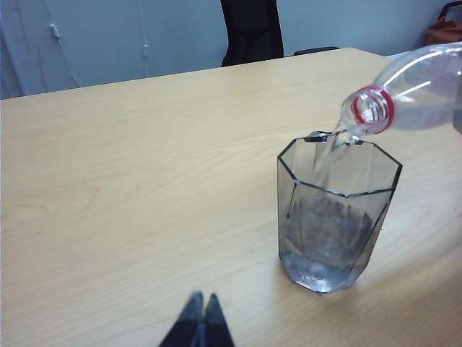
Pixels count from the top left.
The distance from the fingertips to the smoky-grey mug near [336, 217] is 140 millimeters.
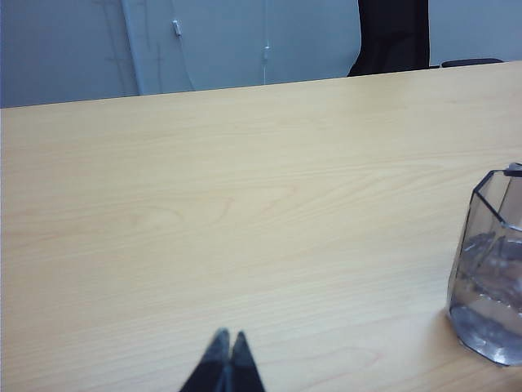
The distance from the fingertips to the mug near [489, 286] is 182 millimeters.
